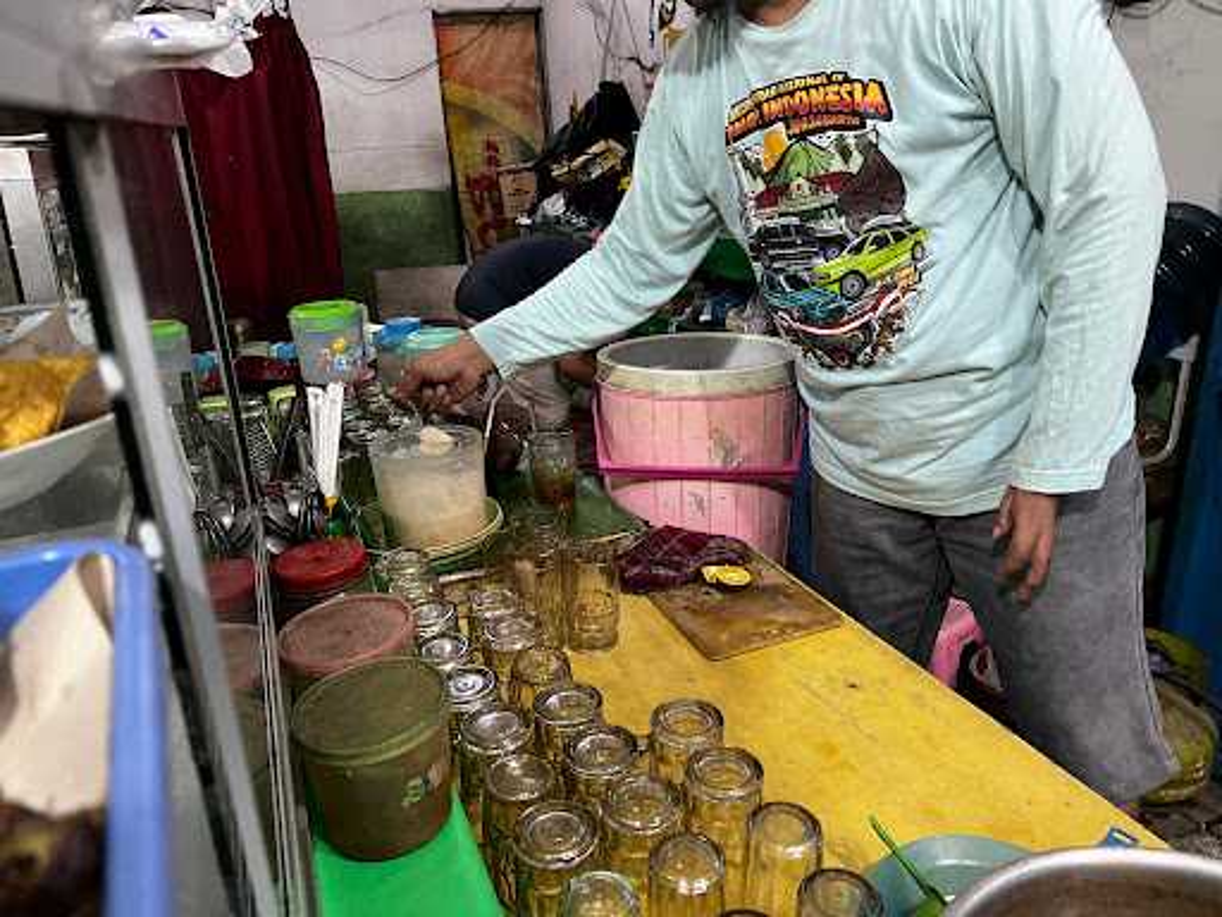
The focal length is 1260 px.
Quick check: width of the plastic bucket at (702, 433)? ~333 mm
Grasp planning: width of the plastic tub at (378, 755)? ~115 mm
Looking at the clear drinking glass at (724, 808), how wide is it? ~60 mm
